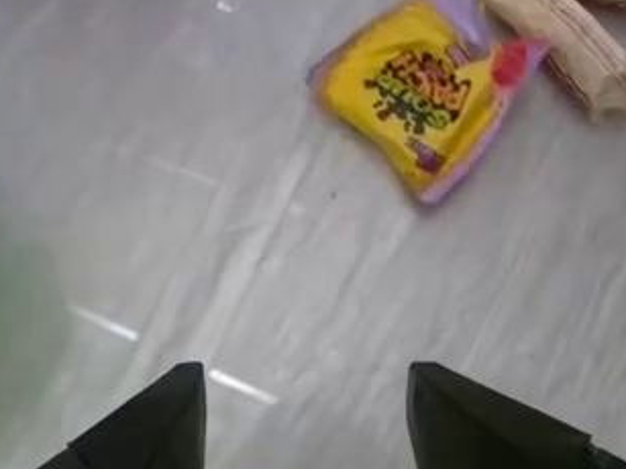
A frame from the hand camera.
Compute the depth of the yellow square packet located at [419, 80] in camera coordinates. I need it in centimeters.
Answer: The z-distance from the camera to the yellow square packet located at [419, 80] is 26.7cm.
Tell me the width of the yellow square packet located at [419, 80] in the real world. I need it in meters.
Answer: The real-world width of the yellow square packet located at [419, 80] is close to 0.063m.
